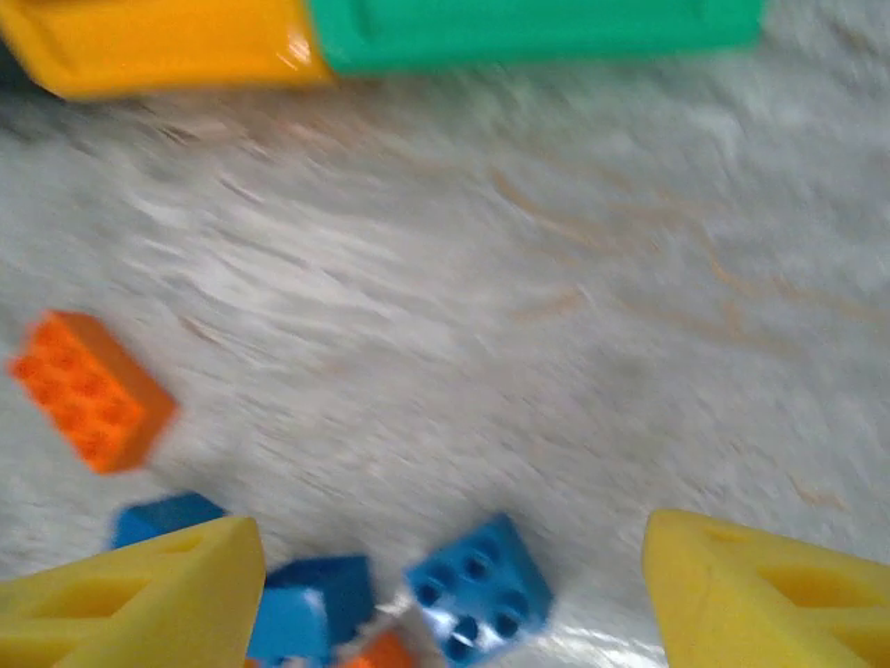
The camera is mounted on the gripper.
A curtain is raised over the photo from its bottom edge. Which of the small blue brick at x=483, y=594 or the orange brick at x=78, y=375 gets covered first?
the small blue brick
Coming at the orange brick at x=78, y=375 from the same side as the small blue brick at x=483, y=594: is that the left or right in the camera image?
right
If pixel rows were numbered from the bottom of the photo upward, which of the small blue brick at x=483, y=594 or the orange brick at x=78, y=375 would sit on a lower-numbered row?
the small blue brick
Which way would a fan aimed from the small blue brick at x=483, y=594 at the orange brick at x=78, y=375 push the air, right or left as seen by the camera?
left
